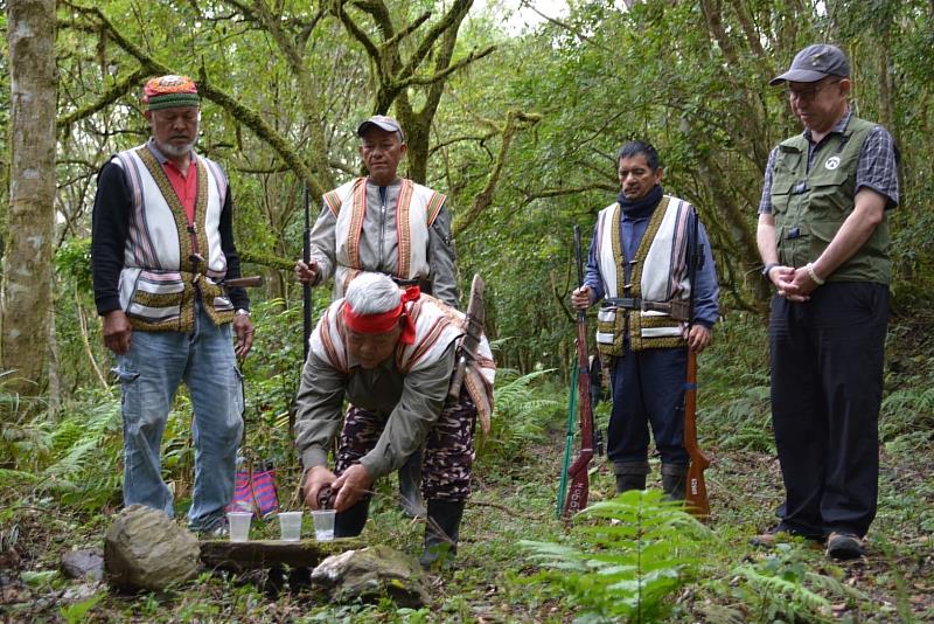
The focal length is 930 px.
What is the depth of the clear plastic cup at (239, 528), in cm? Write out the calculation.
Edge pixels: (240, 511), (240, 542)
Real size ≈ 13.9 cm
Size in the image = 542 - 511 = 31 px
Distance = focal length · real size / size in the image = 930 · 13.9 / 31 = 417.0 cm
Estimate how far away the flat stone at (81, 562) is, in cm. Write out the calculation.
Edge pixels: (60, 564), (103, 564)
Real size ≈ 19.3 cm
Size in the image = 103 - 60 = 43 px
Distance = focal length · real size / size in the image = 930 · 19.3 / 43 = 417.4 cm
